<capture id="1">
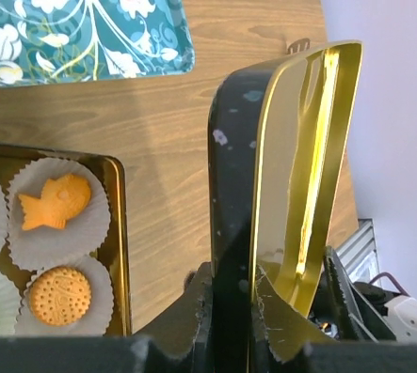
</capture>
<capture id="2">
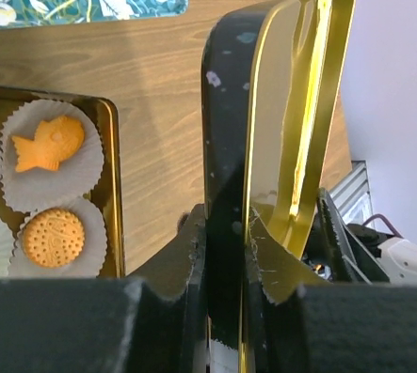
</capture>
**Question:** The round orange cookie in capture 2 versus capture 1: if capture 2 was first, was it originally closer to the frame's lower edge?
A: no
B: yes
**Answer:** A

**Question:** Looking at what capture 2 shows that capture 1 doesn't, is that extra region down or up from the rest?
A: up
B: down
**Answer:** B

